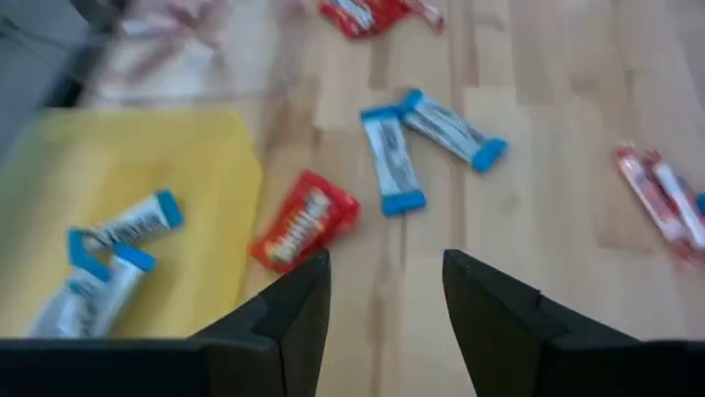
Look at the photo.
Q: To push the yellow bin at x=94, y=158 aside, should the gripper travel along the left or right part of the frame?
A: left
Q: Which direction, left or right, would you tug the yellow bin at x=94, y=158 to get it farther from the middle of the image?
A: left
